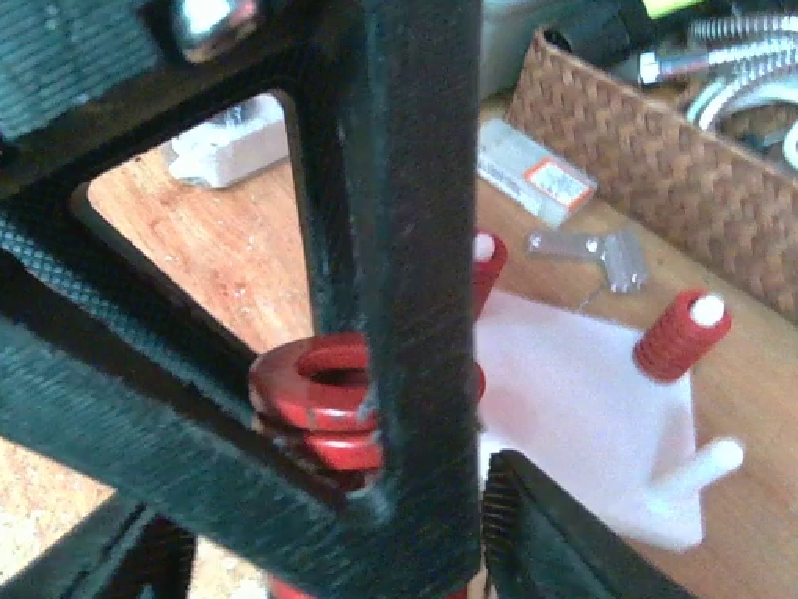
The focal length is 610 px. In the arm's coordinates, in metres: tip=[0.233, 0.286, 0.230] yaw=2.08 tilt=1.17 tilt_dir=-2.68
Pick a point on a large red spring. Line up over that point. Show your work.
Large red spring: at (695, 320)
Going straight down, the gripper lands at: (342, 481)
Gap right in the picture ≈ 0.197 m
Gap up in the picture ≈ 0.146 m
Picture right, in the arm's axes = (cos(yaw), sin(yaw)) = (cos(2.08), sin(2.08)) = (-0.487, 0.873)
Picture up, in the arm's axes = (-sin(yaw), cos(yaw)) = (-0.873, -0.487)
Move = gap right × picture right + gap up × picture up = 0.197 × (-0.487, 0.873) + 0.146 × (-0.873, -0.487) = (-0.223, 0.101) m
New position = tip + move = (0.233, 0.286) + (-0.223, 0.101) = (0.010, 0.387) m
Length of the move = √((-0.223)² + 0.101²) = 0.245 m
Lined up to begin with (within 0.02 m)? 0.245 ≥ 0.02, so no
